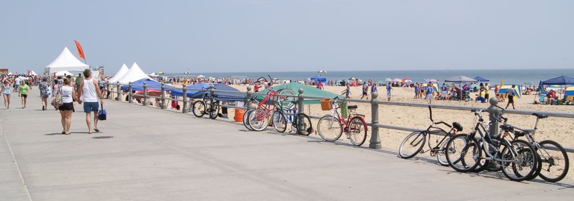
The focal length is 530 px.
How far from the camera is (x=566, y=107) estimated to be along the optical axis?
3344 centimetres

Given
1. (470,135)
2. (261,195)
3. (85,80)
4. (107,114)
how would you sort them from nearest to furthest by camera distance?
(261,195) < (470,135) < (85,80) < (107,114)

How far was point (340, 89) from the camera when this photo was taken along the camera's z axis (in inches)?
2662

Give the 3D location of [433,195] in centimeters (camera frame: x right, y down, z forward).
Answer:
(173, 112, 629)

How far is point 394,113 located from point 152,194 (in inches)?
925

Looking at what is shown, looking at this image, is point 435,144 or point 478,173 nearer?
point 478,173

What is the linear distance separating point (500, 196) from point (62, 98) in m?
9.63

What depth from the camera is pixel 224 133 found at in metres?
12.3

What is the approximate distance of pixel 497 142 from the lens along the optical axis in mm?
7312

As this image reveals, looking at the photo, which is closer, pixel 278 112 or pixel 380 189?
pixel 380 189

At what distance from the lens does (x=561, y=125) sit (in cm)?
2220

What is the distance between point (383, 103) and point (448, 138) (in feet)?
6.53

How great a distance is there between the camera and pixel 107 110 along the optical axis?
19.8 metres

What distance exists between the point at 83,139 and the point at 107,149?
1743 mm

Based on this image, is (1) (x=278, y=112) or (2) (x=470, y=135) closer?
(2) (x=470, y=135)

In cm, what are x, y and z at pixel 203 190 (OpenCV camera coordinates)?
(-102, 110, 652)

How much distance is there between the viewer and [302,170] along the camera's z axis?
7.84 m

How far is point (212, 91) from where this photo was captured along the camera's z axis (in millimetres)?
16453

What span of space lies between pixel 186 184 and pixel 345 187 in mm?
2047

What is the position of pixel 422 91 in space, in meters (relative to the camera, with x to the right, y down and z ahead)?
(12.15, -0.80, 47.91)

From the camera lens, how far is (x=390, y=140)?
56.6ft

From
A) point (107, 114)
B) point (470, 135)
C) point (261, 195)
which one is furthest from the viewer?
point (107, 114)

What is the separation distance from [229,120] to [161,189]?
29.9 ft
